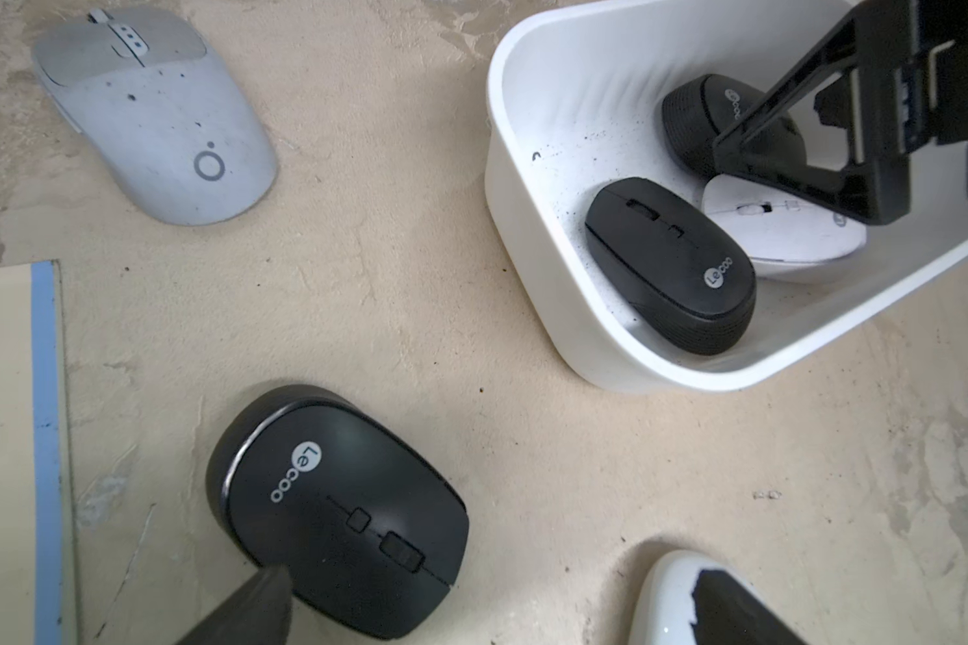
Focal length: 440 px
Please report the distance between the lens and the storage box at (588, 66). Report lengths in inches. 8.4
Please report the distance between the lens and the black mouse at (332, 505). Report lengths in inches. 5.6
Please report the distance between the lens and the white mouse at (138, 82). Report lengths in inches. 6.3
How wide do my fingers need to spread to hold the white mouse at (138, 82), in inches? 2.3
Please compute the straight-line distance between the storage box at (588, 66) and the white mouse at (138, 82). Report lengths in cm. 18.8
